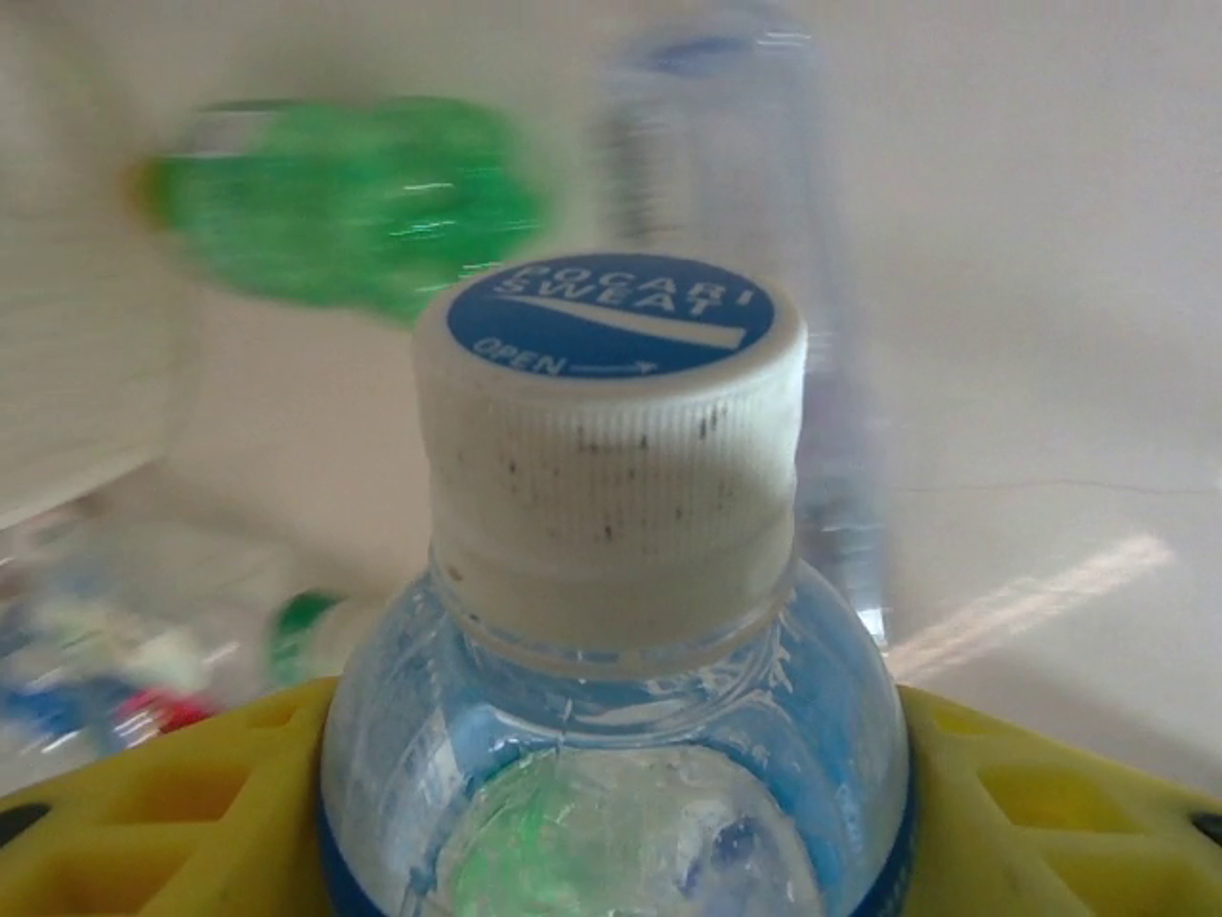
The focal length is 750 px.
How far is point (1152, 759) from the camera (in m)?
0.203
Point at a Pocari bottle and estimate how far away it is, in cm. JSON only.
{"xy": [621, 707], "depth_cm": 7.2}
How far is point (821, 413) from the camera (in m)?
0.213
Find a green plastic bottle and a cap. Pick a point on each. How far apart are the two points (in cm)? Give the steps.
Green plastic bottle: at (302, 201), depth ≈ 19.5 cm
Cap: at (613, 396), depth ≈ 6.2 cm
Difference across the image ≈ 10.1 cm
Depth difference = 19.5 - 6.2 = 13.3 cm
Distance = √(difference across the image² + depth difference²) = √(10.1² + 13.3²) = 16.7 cm
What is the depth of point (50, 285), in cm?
25.7
